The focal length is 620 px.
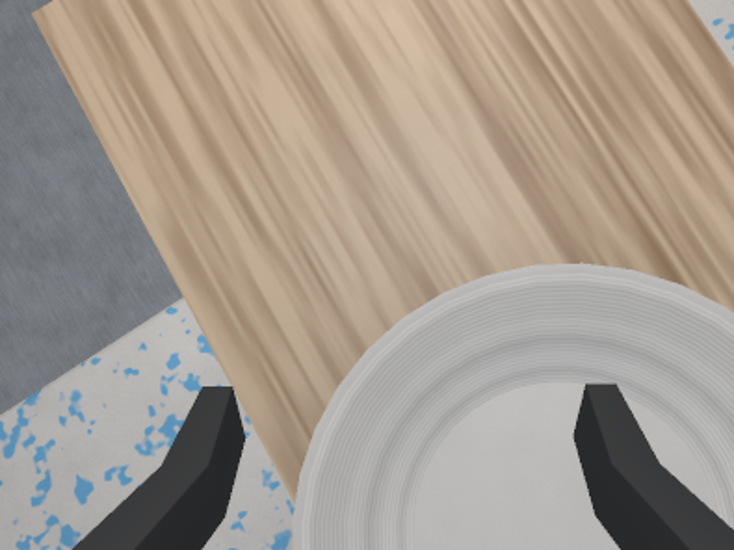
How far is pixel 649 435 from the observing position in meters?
0.211

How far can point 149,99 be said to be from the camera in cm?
26.0

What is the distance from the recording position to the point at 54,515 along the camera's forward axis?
240mm

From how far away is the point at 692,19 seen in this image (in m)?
0.236

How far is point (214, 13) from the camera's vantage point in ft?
0.861

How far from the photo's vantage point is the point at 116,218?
3.401ft

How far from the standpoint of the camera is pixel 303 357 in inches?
9.29

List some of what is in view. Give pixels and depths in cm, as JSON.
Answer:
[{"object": "plate", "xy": [504, 539], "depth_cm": 21.2}]

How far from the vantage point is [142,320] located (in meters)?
1.005
